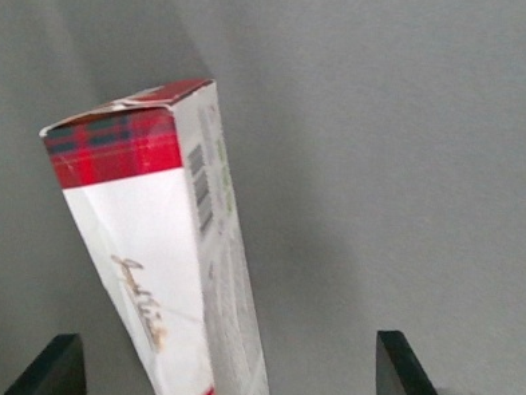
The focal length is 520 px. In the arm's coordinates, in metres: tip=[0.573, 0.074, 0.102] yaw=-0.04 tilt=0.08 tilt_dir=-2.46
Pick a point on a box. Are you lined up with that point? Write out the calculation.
Box: at (174, 247)
Going straight down, the gripper lands at: (241, 276)
Error right in the picture ≈ -0.014 m
Error up in the picture ≈ 0.030 m
Picture right, in the arm's axes = (cos(yaw), sin(yaw)) = (cos(-0.04), sin(-0.04)) = (0.999, -0.040)
Picture up, in the arm's axes = (-sin(yaw), cos(yaw)) = (0.040, 0.999)
Move = error right × picture right + error up × picture up = -0.014 × (0.999, -0.040) + 0.030 × (0.040, 0.999) = (-0.013, 0.031) m
Goal = tip + move = (0.573, 0.074) + (-0.013, 0.031) = (0.560, 0.105) m
Distance to move = √((-0.013)² + 0.031²) = 0.034 m
Lined up (within 0.02 m)? 0.034 ≥ 0.02, so no
